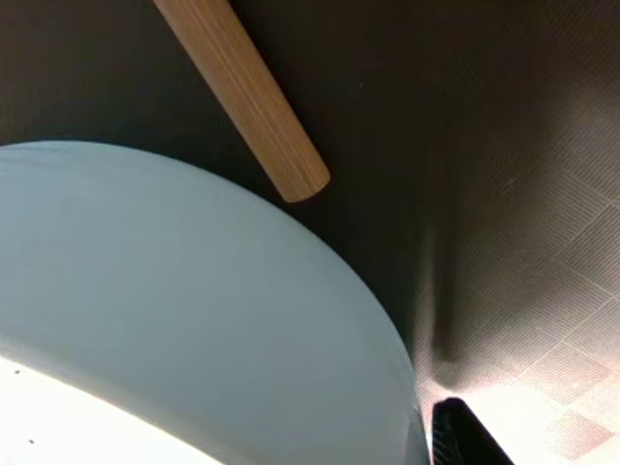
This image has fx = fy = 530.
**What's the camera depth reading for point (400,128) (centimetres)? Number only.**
7.3

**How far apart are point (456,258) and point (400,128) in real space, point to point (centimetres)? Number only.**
2.4

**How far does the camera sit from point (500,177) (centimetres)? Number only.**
7.3

